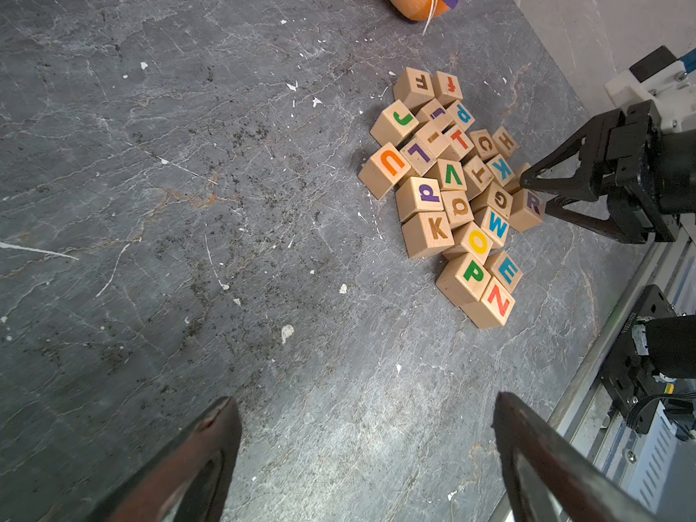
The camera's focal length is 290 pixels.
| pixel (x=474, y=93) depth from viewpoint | 37.3cm |
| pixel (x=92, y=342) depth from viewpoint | 17.1cm |
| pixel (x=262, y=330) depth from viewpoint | 20.2cm |
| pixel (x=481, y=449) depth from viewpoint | 23.4cm |
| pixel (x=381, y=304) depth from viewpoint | 23.8cm |
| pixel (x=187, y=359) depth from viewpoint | 18.4cm |
